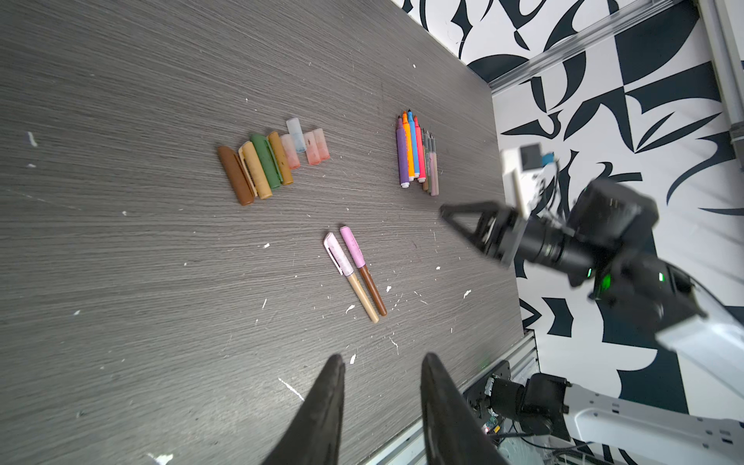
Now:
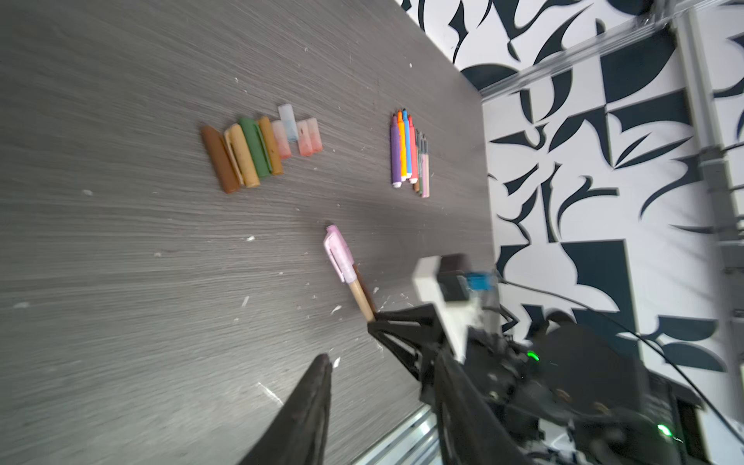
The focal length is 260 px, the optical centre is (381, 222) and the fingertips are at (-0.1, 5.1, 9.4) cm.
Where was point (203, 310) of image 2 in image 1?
[227, 313]
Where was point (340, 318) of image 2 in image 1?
[354, 317]
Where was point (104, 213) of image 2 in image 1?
[138, 230]
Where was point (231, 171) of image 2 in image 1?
[245, 185]
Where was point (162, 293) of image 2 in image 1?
[190, 299]
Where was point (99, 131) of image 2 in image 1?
[131, 159]
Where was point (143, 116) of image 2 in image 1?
[167, 142]
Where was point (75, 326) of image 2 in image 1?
[119, 329]
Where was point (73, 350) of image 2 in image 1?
[118, 351]
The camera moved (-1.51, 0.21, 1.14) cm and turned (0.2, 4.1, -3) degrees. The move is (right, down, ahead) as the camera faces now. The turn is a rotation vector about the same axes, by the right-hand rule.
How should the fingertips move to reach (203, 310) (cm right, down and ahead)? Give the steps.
Same point in image 1: (227, 313)
Lens distortion: small
With the camera's turn undone = (227, 313) rotated by (-0.2, -4.1, 3) degrees = (196, 309)
Shift in x = 196 − 203 = -7 px, too small to triangulate
Depth by eye ≈ 23.0 cm
Right of the camera ≈ -15.8 cm
Down from the camera ≈ 7.4 cm
Offset = (right, down, depth) − fingertips = (-15.8, 7.4, 23.0) − (-0.1, 5.1, 9.4) = (-15.7, 2.3, 13.6) cm
Between the fingers? no
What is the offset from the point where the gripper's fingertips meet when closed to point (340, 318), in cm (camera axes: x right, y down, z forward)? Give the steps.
Same point in image 1: (354, 317)
Lens distortion: small
With the camera's turn undone = (354, 317) rotated by (-0.2, -4.1, 3) degrees = (330, 317)
Shift in x = 330 − 340 = -10 px
Pixels from centre = 330 − 381 = -51 px
Depth = (focal length × move right − pixels from centre × move ahead) ÷ shift = (260 × (-1.51) − (-51) × 1.14) ÷ (-10) = (-392.6 − (-58.14)) ÷ (-10) = -334.46 ÷ (-10) = 33.4 cm
Right of the camera ≈ -5.3 cm
Down from the camera ≈ 11.7 cm
Offset = (right, down, depth) − fingertips = (-5.3, 11.7, 33.4) − (-0.1, 5.1, 9.4) = (-5.2, 6.6, 24.0) cm
Between the fingers? no
